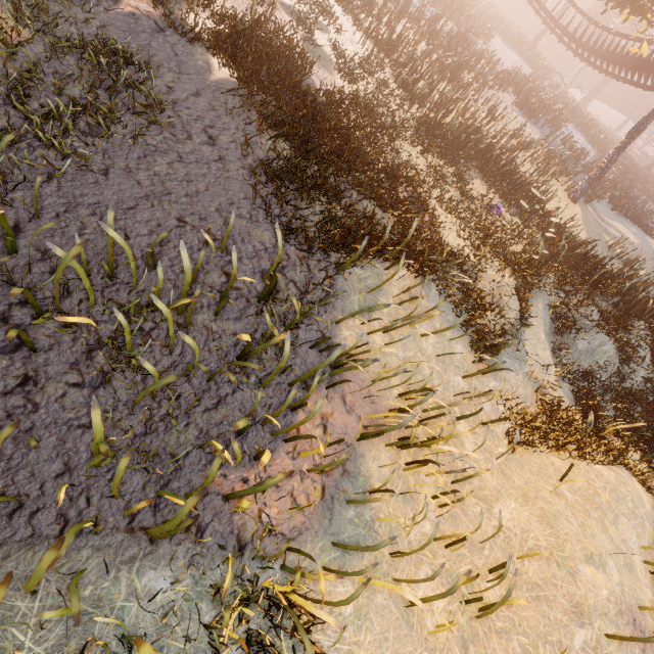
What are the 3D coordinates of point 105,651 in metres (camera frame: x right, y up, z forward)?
(-1.69, -2.47, 2.49)

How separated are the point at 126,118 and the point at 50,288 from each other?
3.69m

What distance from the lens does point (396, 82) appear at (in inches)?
569

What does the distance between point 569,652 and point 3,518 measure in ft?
24.5

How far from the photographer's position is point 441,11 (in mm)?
26672

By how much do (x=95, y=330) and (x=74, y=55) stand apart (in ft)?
17.9

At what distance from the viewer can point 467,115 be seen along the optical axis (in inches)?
694

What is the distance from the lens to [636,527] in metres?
7.27

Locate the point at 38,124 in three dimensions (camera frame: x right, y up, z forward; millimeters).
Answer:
(-4007, 2816, 4539)

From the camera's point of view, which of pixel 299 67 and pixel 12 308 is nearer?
pixel 12 308

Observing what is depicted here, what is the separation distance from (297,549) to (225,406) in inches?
71.4

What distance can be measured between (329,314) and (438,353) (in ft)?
11.7

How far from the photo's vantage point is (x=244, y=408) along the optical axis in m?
4.23

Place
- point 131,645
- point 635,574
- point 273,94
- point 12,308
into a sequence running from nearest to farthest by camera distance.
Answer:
point 131,645
point 12,308
point 635,574
point 273,94

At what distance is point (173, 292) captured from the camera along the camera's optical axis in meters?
4.52

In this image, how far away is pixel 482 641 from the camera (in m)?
4.67

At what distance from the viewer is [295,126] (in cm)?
773

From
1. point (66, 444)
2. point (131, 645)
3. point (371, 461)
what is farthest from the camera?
point (371, 461)

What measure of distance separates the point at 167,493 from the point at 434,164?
13.0 m

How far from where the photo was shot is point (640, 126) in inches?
719

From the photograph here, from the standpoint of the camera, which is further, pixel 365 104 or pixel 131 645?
pixel 365 104

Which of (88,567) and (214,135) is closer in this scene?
(88,567)

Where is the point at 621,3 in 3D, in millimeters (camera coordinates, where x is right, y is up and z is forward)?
(14721, 16150, 16328)
